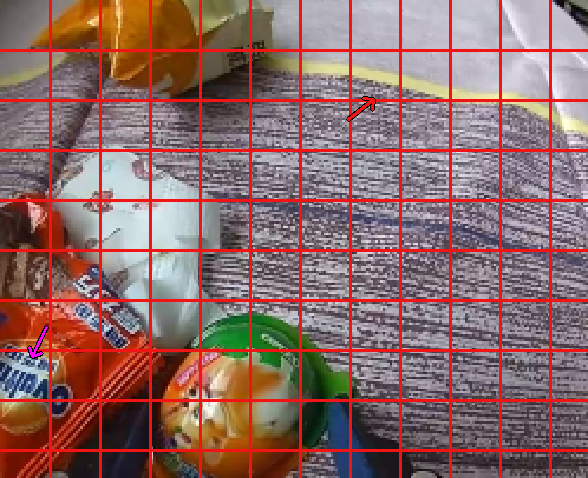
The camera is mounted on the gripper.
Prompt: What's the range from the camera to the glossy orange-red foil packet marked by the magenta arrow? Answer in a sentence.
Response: The depth of the glossy orange-red foil packet marked by the magenta arrow is 9.4 cm.

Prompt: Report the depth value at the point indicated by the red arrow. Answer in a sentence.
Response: The range from the camera to the point indicated by the red arrow is 18.3 cm.

